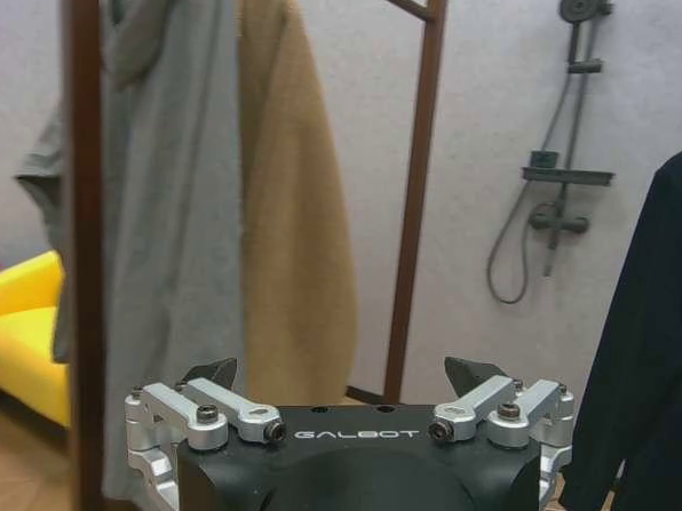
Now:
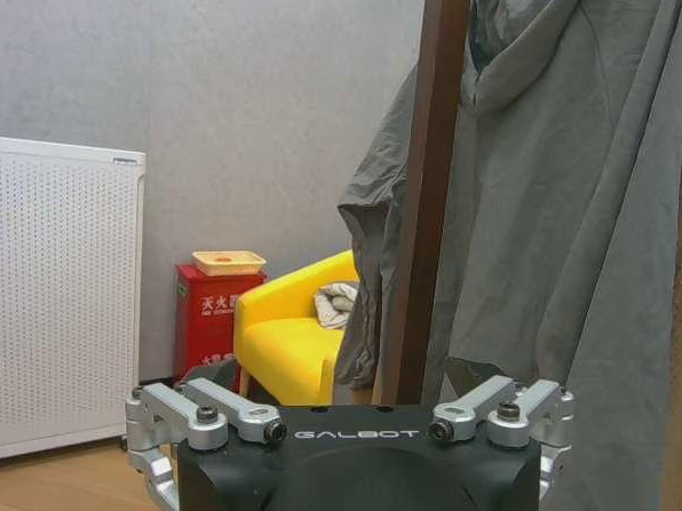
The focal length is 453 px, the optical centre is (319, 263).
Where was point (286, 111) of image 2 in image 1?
hidden
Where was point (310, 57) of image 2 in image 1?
hidden
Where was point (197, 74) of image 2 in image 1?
hidden
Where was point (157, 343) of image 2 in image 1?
hidden
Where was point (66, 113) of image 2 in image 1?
out of view
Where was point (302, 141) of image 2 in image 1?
hidden
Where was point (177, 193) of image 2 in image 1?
hidden
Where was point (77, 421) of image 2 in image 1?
out of view
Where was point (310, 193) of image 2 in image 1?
hidden
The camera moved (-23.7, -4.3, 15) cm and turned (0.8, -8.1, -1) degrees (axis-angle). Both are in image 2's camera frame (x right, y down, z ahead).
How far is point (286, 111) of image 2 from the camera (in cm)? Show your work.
In image 1: hidden, so can't triangulate
Estimated depth ≈ 210.5 cm
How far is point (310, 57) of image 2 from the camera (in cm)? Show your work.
In image 1: hidden, so can't triangulate
Estimated depth ≈ 210.7 cm
